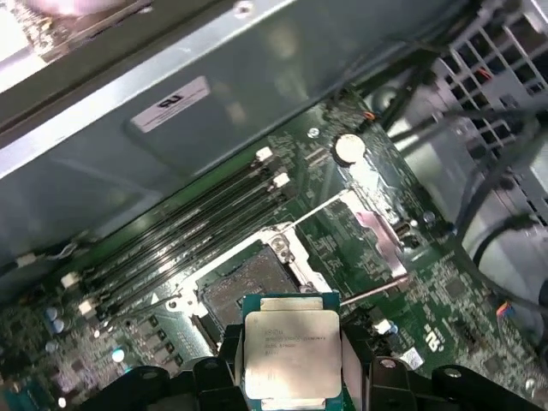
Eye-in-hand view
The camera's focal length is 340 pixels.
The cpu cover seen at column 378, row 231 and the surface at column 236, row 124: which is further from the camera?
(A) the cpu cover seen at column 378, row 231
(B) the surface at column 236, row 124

A

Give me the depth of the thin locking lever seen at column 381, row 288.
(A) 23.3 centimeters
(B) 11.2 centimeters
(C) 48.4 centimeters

A

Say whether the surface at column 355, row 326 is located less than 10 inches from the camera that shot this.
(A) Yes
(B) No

A

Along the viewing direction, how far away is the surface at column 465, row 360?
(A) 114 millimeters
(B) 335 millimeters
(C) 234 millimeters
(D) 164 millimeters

C

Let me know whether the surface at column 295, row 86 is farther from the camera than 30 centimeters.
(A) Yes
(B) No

B

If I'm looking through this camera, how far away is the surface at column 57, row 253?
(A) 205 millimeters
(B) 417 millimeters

A

